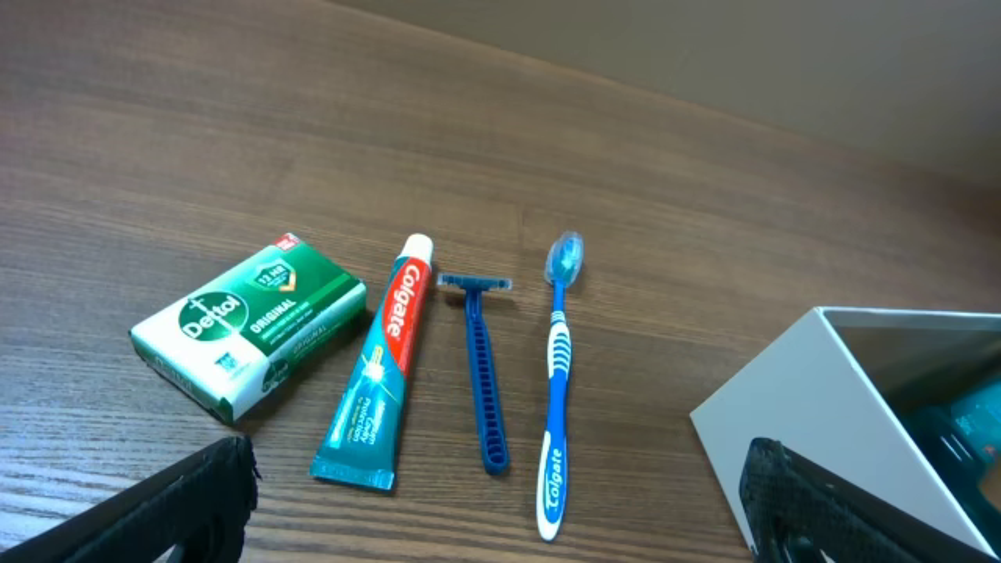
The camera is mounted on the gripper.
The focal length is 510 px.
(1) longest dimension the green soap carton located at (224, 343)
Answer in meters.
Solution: 0.085 meters
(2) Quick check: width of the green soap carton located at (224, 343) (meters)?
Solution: 0.054 meters
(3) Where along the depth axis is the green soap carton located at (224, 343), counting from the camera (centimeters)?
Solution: 21.3 centimeters
